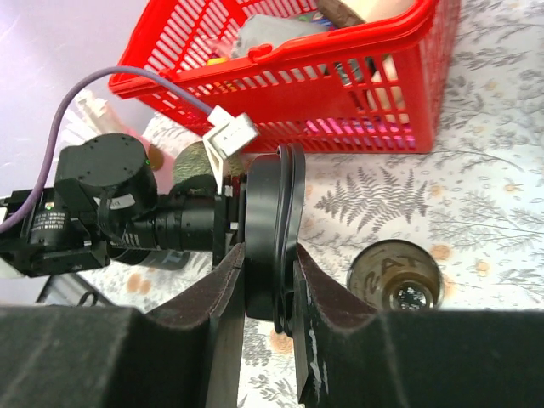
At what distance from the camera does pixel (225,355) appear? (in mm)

76

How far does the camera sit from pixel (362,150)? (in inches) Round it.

19

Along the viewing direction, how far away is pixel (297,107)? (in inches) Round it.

16

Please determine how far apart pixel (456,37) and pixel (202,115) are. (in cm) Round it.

40

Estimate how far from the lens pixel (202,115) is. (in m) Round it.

0.50

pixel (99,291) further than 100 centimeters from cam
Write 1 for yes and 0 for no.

0

